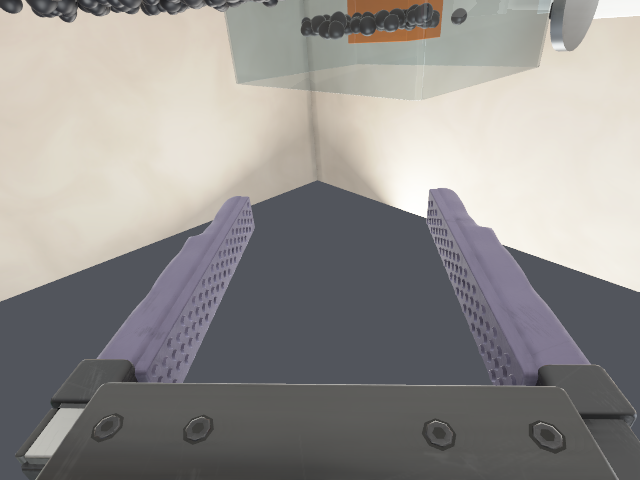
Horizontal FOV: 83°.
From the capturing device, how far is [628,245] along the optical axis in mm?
1447

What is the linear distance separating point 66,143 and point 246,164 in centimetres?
98.3

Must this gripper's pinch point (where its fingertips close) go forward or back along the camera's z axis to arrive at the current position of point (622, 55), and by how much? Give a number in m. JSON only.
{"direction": "forward", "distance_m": 1.081}

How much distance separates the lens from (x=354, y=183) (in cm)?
253.1

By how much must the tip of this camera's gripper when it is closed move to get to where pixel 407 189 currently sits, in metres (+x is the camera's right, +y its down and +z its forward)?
(0.525, -0.293, 2.025)

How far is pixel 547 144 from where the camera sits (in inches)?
60.13

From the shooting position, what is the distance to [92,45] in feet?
5.376

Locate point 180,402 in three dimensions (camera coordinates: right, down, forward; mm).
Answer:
(-24, 28, 61)

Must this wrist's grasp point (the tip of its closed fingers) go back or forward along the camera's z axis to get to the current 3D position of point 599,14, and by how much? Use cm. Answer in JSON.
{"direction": "forward", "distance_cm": 32.2}

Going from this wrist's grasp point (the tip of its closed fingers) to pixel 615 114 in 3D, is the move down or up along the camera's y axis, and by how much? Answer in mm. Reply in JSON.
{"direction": "up", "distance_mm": 447}

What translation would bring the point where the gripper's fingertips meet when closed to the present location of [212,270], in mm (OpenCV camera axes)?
(-44, 25, -48)

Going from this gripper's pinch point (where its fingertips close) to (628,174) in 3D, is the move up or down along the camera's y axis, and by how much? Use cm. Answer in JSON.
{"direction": "up", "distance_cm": 23.3}

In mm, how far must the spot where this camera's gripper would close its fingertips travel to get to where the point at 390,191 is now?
2202

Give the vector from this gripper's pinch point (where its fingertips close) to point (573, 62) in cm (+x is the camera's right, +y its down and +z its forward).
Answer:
(94.8, -65.5, 118.9)

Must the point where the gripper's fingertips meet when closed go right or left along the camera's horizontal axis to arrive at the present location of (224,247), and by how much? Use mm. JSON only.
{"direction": "left", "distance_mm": 44}

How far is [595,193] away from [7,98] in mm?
2470

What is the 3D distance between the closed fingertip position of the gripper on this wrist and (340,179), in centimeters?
250.2

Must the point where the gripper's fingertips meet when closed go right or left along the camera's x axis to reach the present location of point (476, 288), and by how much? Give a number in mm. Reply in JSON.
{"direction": "right", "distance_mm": 36}

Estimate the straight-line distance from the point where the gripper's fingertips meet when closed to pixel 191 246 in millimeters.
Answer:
69

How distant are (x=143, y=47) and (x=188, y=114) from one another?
0.372 meters
